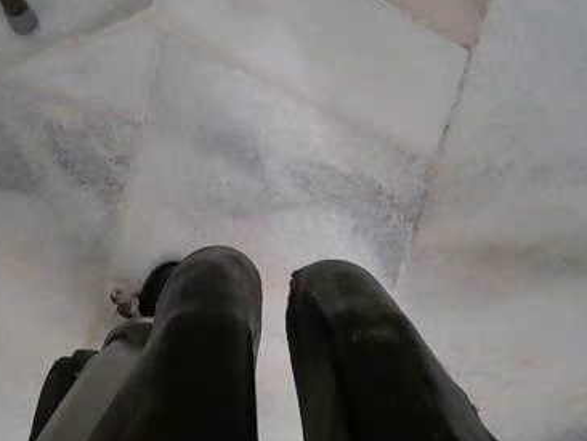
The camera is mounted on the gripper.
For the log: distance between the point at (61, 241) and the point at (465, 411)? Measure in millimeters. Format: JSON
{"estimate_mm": 596}

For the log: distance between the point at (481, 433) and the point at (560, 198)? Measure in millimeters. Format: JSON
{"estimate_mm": 662}

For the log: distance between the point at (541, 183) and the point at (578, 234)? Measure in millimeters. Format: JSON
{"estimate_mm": 66}

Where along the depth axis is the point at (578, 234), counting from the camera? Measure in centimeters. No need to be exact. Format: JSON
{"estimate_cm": 68}

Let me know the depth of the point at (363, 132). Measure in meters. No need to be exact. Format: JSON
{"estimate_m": 0.65}

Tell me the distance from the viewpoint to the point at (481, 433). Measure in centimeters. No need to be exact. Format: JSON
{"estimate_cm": 7}

